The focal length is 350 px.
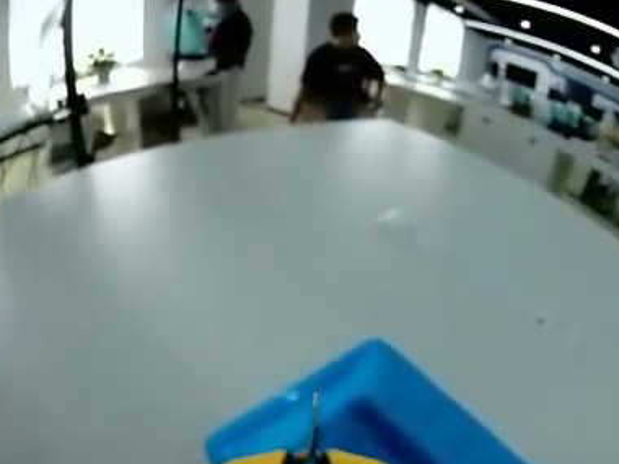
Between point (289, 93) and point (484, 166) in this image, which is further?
point (289, 93)

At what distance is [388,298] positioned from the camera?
0.319 meters

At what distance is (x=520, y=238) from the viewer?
477mm

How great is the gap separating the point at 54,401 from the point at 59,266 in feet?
0.594

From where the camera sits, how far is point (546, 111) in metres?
3.758

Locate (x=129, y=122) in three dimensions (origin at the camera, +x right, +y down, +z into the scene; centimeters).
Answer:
(-145.3, -94.5, 247.5)

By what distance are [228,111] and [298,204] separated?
2006 mm

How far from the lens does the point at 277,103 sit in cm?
404.2

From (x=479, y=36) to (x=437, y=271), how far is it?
21.068ft

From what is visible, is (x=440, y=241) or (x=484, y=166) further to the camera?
(x=484, y=166)

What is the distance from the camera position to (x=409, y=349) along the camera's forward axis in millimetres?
267

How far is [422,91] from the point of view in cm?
288.0

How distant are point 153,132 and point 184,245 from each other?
245.9 cm

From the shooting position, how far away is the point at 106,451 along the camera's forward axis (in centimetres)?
15.9

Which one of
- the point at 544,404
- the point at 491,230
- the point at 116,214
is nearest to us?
the point at 544,404

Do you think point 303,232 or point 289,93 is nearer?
point 303,232

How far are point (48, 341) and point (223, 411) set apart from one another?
173mm

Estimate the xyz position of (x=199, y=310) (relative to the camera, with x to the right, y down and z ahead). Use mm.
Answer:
(-95, 66, 281)

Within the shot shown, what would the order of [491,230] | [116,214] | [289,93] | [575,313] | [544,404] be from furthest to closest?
[289,93] > [491,230] > [116,214] > [575,313] > [544,404]

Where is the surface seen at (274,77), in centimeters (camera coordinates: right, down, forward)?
(-40.8, -188.5, 387.8)

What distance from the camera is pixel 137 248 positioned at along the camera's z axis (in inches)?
13.79

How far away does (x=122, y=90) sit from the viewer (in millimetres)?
1653

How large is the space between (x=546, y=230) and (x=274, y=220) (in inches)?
18.99
